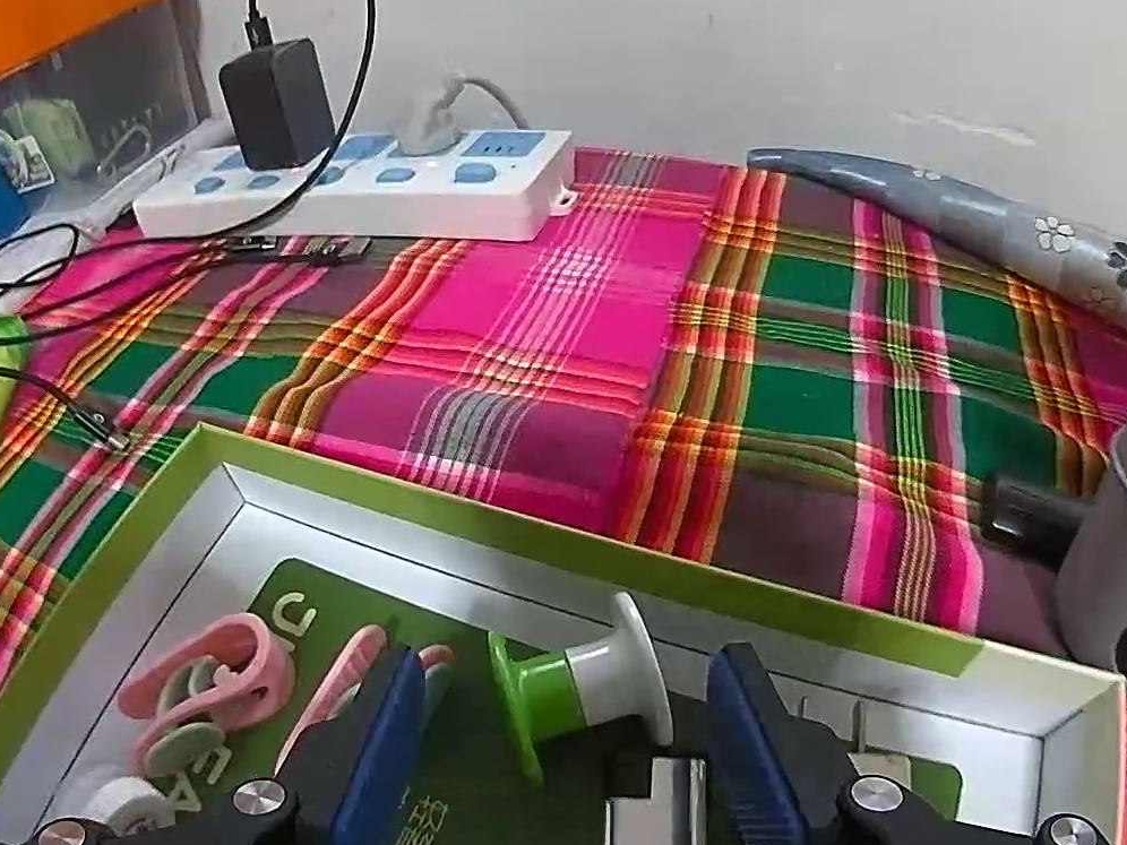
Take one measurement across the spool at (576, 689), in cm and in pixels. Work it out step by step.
True span: about 3.0 cm
Edge pixels: (504, 711), (658, 665)
Span in the image = sqrt((658 - 504)^2 + (711 - 665)^2) = 161 px
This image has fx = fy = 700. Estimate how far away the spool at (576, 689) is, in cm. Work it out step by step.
Distance = focal length * true span / span in the image = 700 * 3.0 / 161 = 13.0 cm
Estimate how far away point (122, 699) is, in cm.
14.2
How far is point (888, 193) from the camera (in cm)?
28.4
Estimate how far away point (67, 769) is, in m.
0.144
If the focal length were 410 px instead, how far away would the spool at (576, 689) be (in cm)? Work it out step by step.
Distance = focal length * true span / span in the image = 410 * 3.0 / 161 = 7.6 cm
